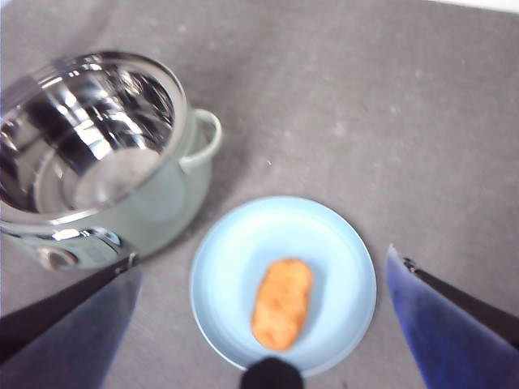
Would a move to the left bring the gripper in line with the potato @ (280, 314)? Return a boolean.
false

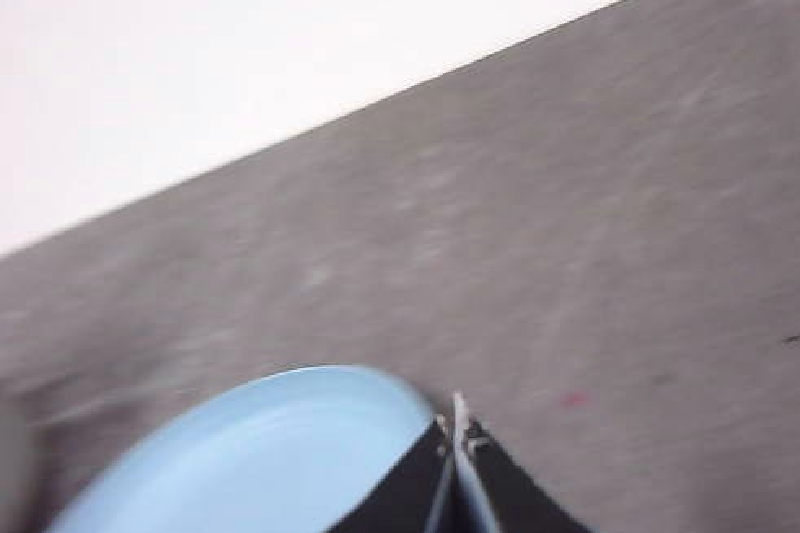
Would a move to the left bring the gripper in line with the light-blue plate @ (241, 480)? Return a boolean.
true

